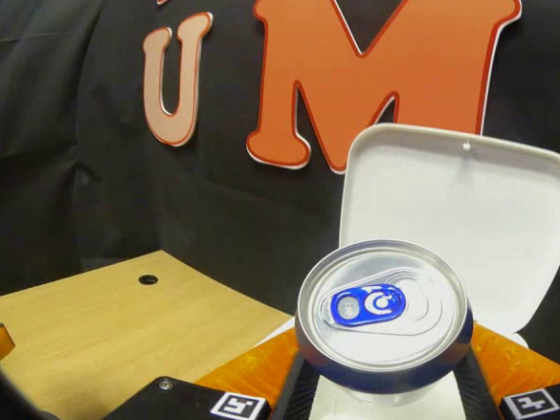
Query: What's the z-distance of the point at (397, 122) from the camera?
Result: Close to 30.6 centimeters.
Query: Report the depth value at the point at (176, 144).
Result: The point at (176, 144) sits about 60.2 centimeters away.
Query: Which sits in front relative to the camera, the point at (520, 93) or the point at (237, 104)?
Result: The point at (520, 93) is closer.
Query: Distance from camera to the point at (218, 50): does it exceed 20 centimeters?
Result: yes
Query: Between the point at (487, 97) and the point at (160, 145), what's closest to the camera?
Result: Going with the point at (487, 97).
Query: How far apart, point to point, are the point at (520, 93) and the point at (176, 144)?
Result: ~59.5 centimeters
